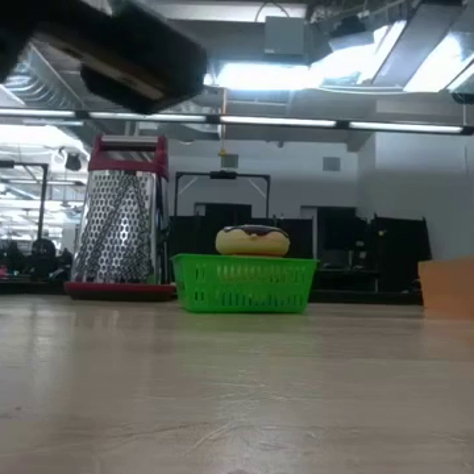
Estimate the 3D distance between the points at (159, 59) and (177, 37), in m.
0.010
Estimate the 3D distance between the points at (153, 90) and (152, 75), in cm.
2.8
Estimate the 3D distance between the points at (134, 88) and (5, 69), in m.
0.056
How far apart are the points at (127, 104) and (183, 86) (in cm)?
5.5
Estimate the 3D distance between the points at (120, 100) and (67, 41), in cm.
4.1
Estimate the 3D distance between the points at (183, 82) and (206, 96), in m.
0.012
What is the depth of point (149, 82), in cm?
16.4
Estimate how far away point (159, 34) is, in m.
0.138
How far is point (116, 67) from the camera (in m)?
0.157
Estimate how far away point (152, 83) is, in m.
0.165
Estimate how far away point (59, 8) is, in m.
0.137
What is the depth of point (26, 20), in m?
0.134
